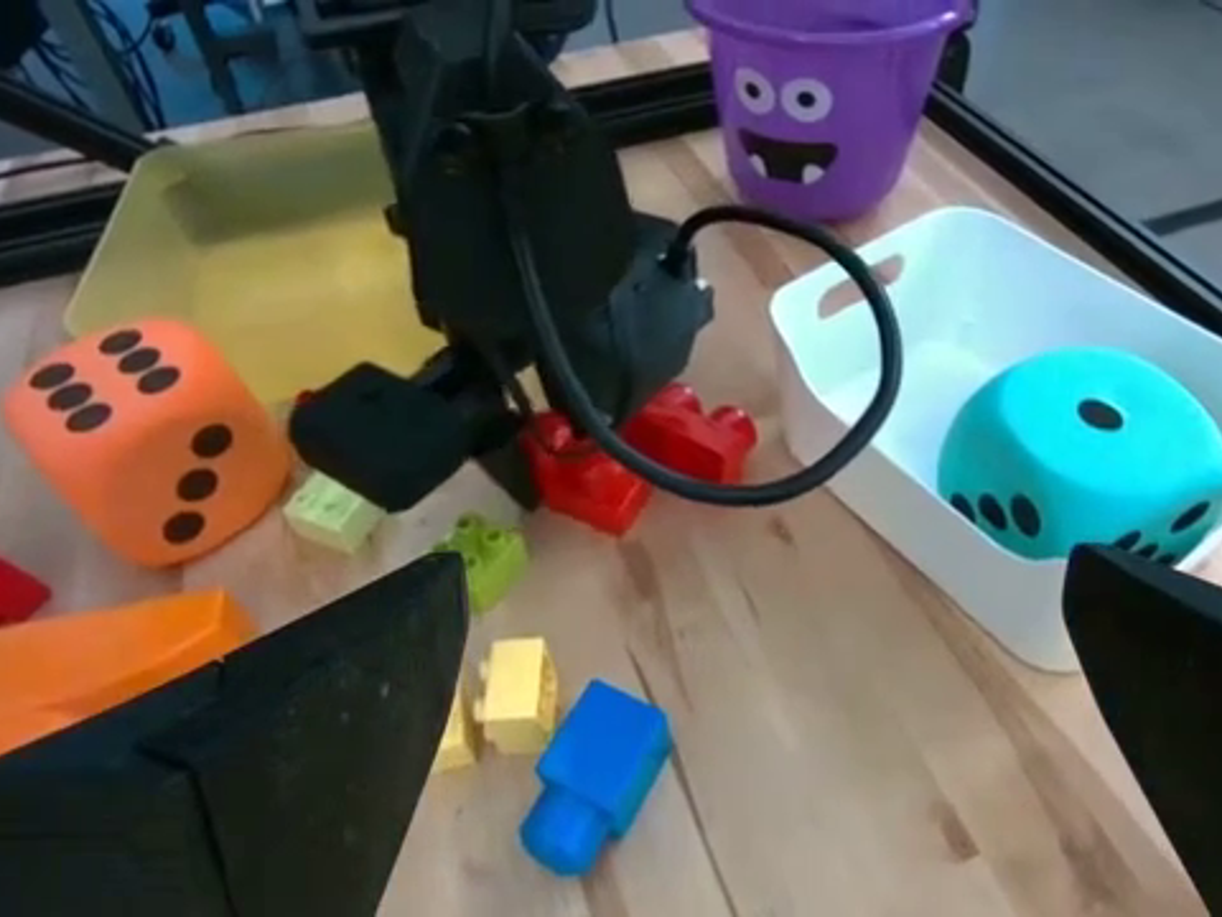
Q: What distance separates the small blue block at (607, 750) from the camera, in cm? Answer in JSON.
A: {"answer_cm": 28.3}
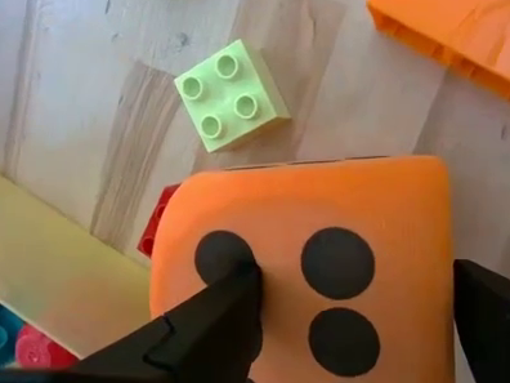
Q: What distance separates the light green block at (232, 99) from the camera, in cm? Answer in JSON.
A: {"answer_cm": 13.7}
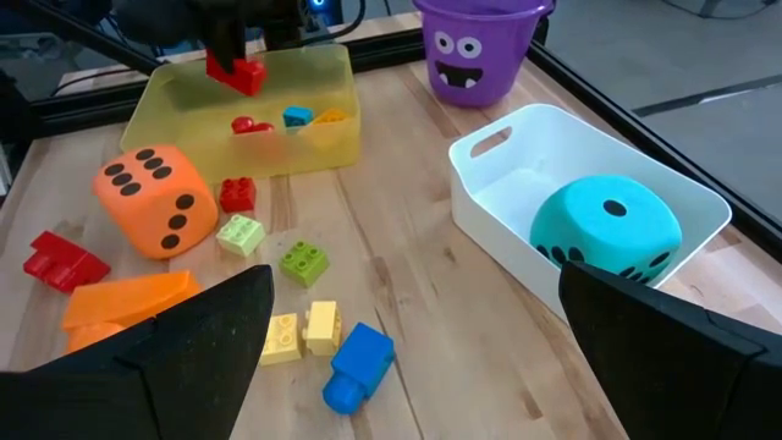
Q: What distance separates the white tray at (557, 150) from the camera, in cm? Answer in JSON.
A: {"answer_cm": 42.6}
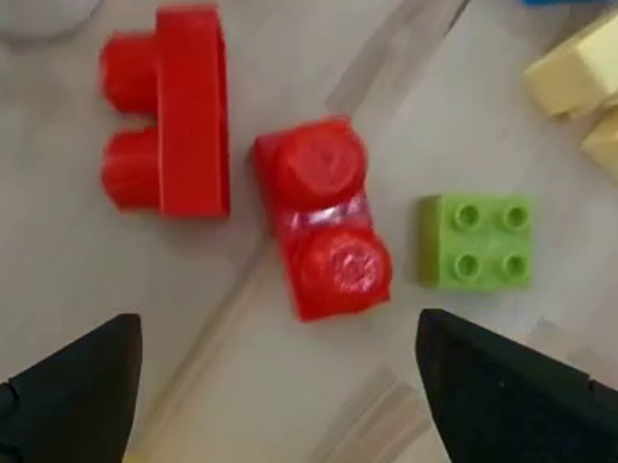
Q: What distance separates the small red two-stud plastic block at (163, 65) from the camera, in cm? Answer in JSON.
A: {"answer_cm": 16.2}
